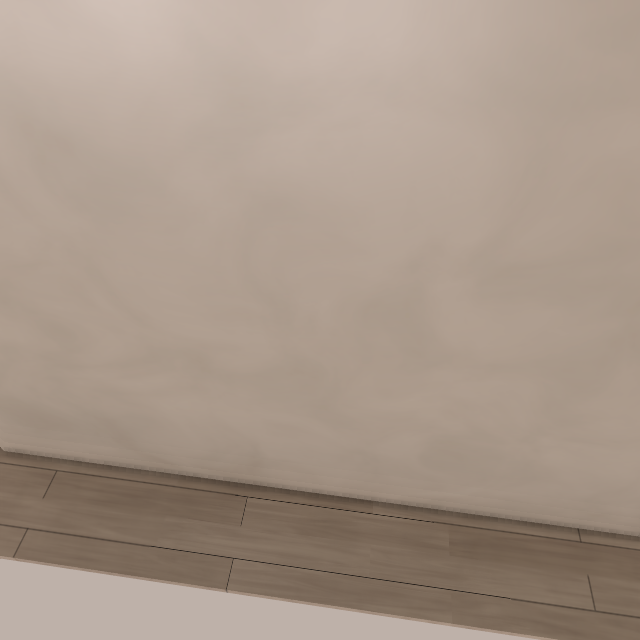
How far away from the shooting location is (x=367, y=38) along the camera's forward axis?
31.62 inches

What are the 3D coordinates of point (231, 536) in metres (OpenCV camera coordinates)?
(-0.380, 0.929, 2.115)

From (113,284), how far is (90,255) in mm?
105

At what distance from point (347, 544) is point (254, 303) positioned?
1.302 metres

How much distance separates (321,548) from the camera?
209.0 centimetres

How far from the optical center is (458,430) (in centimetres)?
168.0

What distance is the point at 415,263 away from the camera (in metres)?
1.148

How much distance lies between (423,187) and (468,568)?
1724mm

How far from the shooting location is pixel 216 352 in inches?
59.79

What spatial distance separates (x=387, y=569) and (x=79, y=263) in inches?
65.69

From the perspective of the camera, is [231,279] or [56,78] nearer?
[56,78]

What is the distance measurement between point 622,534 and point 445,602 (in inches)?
33.99

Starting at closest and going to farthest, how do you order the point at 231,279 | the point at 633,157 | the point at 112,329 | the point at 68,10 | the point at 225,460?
1. the point at 68,10
2. the point at 633,157
3. the point at 231,279
4. the point at 112,329
5. the point at 225,460

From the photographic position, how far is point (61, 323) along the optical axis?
59.40 inches

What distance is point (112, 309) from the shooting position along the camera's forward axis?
4.673 feet

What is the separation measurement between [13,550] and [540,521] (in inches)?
88.67

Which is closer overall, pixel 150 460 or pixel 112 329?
pixel 112 329

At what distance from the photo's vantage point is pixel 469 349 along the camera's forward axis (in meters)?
1.355

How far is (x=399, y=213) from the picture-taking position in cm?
105.0

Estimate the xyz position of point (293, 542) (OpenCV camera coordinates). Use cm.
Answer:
(-11.3, 94.9, 210.4)

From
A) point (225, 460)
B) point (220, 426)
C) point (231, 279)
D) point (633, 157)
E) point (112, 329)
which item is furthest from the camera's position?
point (225, 460)

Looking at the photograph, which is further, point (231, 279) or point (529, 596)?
point (529, 596)

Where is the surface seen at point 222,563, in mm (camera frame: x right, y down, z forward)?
(-404, 1009, 2044)
